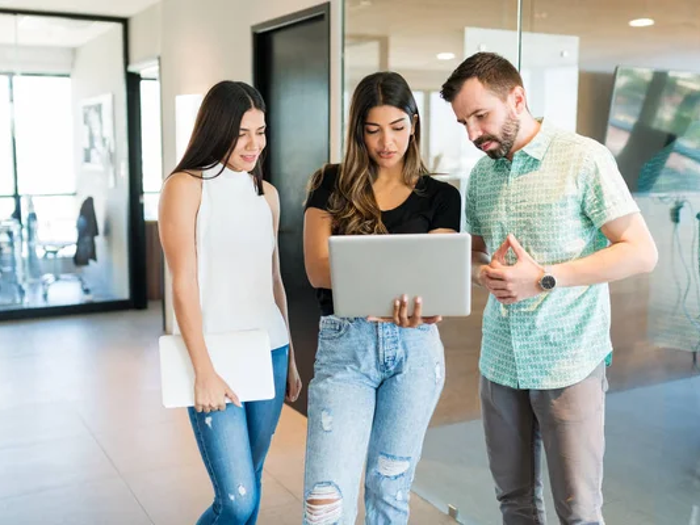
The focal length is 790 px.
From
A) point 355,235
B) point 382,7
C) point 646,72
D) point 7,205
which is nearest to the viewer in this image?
point 355,235

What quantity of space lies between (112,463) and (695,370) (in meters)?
2.64

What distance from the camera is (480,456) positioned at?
9.67 feet

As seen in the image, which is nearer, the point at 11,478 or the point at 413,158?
the point at 413,158

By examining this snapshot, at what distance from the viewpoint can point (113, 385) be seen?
5018 millimetres

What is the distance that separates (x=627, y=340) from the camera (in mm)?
2263

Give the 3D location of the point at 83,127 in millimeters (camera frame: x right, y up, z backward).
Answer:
(-2525, 1275, -7469)

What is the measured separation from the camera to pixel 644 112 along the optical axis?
215 centimetres

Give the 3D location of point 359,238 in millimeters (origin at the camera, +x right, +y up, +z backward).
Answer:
(19, 52, -1682)

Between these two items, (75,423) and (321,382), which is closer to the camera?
(321,382)

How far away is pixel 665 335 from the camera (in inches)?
85.8

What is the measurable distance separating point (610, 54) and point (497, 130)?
58 cm

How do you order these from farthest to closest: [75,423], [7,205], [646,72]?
[7,205], [75,423], [646,72]

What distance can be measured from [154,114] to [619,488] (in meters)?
6.30

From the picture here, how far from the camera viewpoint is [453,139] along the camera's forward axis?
2998mm

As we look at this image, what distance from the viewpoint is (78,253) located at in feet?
24.6

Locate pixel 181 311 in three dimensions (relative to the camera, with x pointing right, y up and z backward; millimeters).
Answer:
(-405, -119, -1904)

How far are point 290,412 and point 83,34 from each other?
4.63 meters

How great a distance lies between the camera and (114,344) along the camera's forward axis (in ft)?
20.4

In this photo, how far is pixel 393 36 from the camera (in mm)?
3319

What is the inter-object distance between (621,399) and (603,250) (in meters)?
0.71

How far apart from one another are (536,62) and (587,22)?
0.81 feet

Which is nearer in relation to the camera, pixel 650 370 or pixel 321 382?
pixel 321 382
